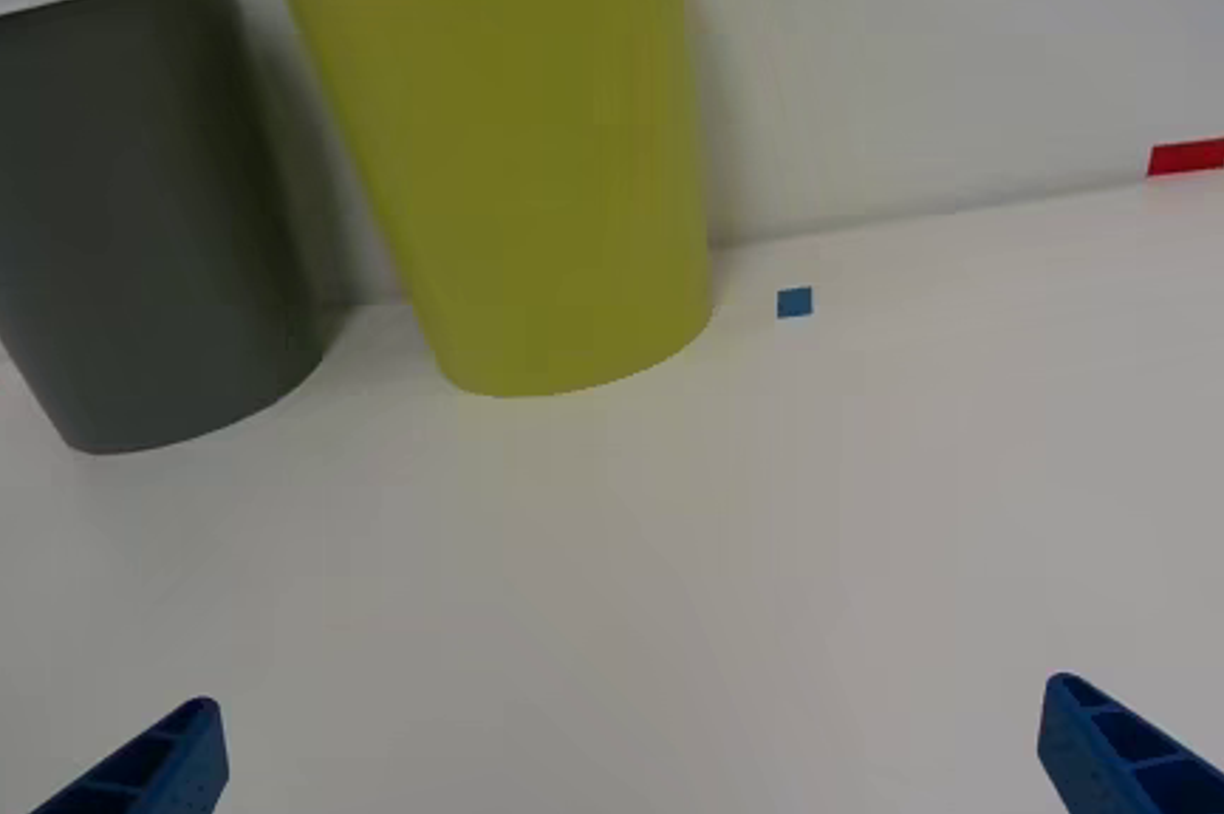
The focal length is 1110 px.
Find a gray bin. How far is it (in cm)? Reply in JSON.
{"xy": [128, 213], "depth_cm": 53.4}
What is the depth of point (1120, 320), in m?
0.511
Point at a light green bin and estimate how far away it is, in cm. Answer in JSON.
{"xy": [527, 139], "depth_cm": 48.8}
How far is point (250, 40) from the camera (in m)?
0.655
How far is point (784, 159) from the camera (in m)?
0.670
